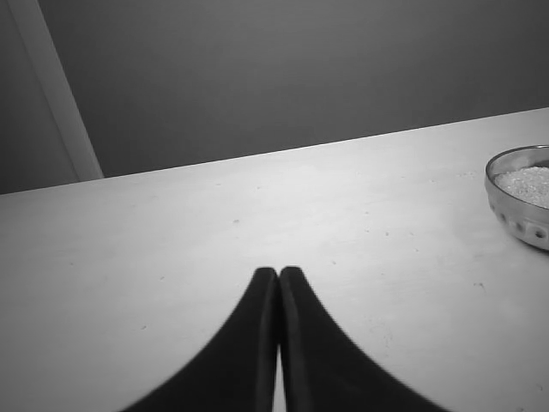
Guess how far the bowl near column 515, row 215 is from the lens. 40.1 cm
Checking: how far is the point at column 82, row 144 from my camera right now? 94.6 cm
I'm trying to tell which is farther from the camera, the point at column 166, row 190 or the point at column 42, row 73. the point at column 42, row 73
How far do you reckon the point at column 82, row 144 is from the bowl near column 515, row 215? 85.8 cm
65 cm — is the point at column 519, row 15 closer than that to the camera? no
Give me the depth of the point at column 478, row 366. 31.3 cm
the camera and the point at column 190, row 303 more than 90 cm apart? no
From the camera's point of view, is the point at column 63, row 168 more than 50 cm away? yes
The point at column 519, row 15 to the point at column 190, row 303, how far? 91.2 cm
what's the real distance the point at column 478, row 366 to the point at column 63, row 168 88.7 cm
